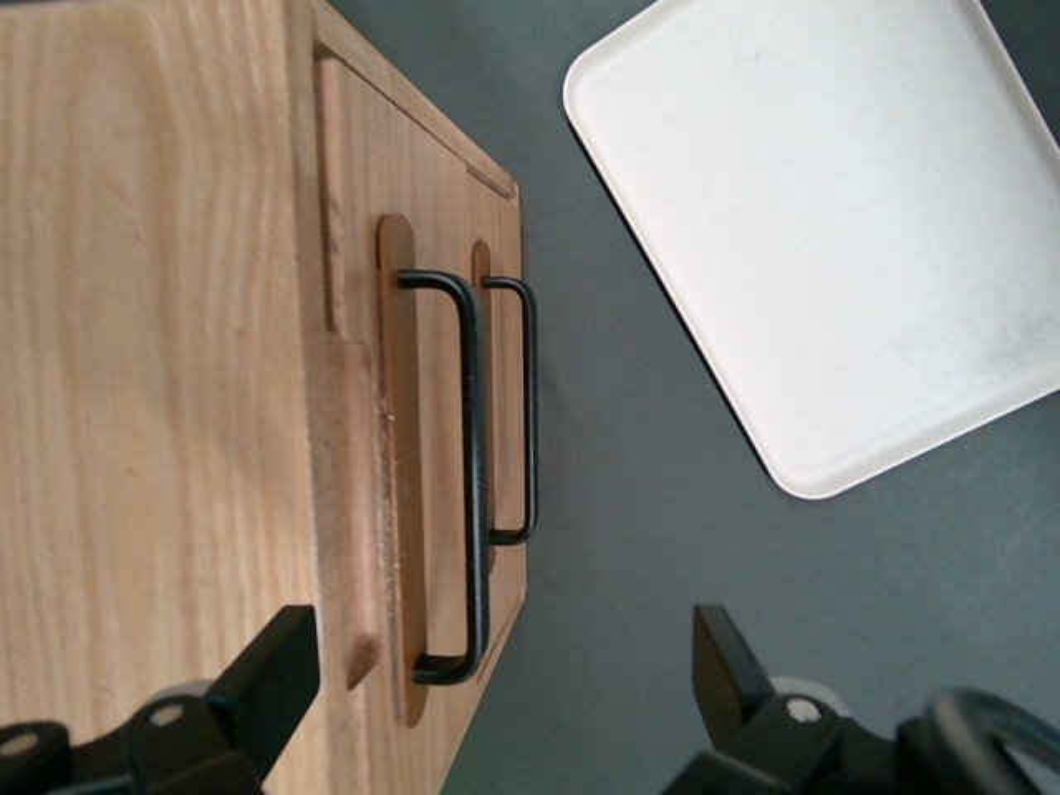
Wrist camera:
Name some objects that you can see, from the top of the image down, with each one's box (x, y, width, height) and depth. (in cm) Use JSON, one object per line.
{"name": "white rectangular tray", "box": [565, 0, 495, 499], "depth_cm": 45.8}
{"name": "wooden cabinet", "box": [0, 0, 525, 795], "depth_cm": 19.9}

